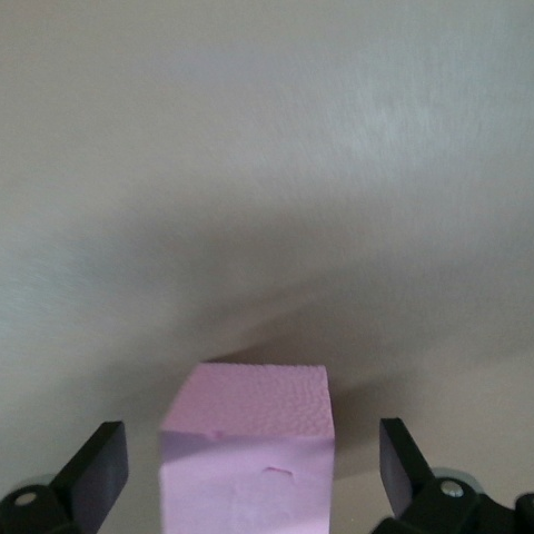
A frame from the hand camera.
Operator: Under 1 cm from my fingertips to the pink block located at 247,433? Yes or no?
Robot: No
